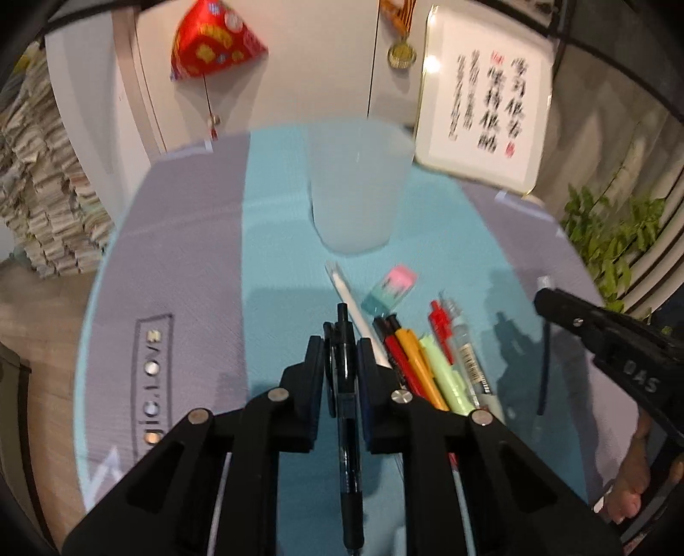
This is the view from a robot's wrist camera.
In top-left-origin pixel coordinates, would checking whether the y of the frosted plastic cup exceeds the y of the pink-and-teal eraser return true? No
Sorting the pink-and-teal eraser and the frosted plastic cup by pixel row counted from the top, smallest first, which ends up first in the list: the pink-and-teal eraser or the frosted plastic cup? The frosted plastic cup
